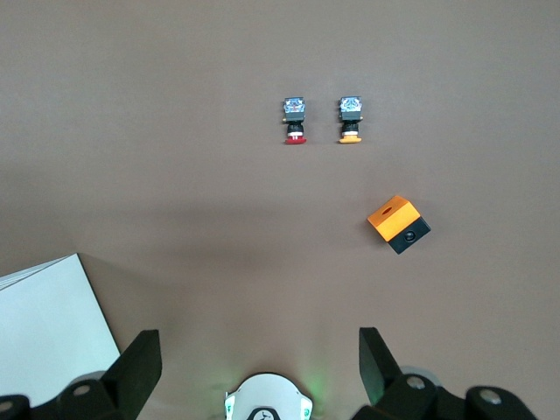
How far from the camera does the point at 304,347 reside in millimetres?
711

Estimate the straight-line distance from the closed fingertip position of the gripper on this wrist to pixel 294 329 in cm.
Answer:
57.1

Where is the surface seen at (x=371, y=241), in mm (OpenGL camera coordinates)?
(174, -59, -658)

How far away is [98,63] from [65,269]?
0.39 metres

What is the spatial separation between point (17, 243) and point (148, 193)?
0.30m

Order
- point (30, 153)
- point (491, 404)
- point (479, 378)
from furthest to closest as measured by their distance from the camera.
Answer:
1. point (479, 378)
2. point (30, 153)
3. point (491, 404)

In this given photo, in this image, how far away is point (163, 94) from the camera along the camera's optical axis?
61.7 cm

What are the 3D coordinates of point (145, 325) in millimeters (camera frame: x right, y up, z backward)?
(-290, -243, -715)

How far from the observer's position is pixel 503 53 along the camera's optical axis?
0.58m

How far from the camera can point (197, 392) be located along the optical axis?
29.30 inches

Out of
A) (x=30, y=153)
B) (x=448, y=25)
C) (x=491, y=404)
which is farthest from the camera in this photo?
(x=30, y=153)

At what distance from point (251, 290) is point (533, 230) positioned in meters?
0.56

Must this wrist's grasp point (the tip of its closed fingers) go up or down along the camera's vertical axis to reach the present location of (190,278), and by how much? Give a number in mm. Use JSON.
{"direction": "down", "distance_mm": 77}

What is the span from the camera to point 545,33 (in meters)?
0.57

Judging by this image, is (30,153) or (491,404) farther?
(30,153)

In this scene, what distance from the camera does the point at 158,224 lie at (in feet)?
2.19

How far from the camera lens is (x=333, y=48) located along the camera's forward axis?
589 mm

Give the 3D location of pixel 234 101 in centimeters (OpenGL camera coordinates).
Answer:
(-8.7, 20.1, -61.5)

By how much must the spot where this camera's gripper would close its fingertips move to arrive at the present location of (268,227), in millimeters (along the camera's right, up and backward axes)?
(-16, 29, -496)

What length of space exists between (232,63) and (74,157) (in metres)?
0.35

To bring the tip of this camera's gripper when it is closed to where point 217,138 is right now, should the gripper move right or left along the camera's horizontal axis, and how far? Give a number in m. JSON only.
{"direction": "left", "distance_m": 0.109}

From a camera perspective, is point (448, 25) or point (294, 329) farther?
point (294, 329)

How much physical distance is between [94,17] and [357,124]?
1.648ft

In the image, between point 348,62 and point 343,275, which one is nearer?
point 348,62

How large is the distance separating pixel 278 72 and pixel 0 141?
1.807 ft

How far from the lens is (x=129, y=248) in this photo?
681 mm

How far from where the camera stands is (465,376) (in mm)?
708
